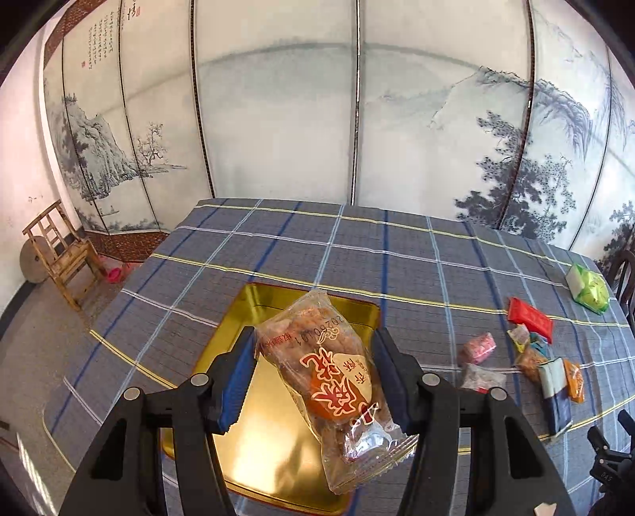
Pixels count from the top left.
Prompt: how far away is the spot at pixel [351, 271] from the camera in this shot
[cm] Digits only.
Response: 40.0

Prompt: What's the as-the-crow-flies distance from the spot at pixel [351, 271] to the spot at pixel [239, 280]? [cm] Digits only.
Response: 18.4

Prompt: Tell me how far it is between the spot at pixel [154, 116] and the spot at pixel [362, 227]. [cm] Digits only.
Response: 89.8

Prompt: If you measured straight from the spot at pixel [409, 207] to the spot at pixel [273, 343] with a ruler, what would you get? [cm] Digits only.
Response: 69.7

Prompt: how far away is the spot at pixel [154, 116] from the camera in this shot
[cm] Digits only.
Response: 65.2

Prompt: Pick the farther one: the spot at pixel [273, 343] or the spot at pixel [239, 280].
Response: spot at pixel [239, 280]

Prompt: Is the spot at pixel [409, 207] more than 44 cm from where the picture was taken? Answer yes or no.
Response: Yes

